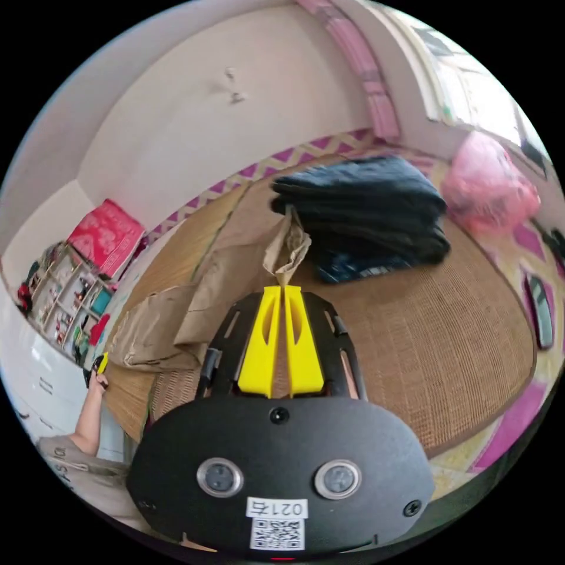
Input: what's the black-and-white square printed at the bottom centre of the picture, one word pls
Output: QR-code
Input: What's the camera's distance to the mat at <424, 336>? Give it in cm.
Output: About 27.3cm
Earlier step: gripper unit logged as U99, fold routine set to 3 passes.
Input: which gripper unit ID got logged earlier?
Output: Unit U99
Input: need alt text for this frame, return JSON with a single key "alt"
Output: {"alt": "Fisheye view of a gripper pinching tan fabric above a woven mat, with a dark folded stack nearby"}
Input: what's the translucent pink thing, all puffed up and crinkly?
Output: It's a pink plastic bag with stuff inside.
